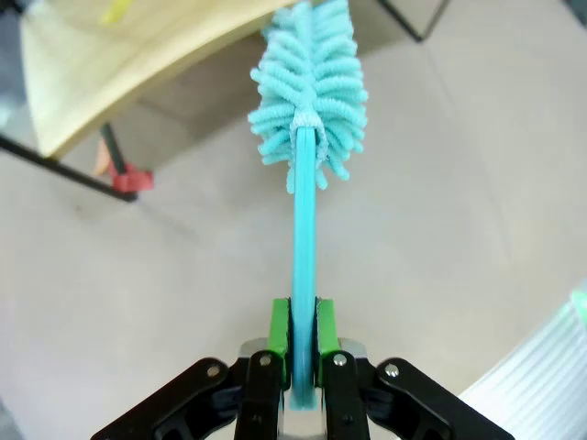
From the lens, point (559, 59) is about 14.8 in away.
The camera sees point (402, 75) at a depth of 14.2 in.
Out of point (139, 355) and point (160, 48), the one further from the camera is point (139, 355).
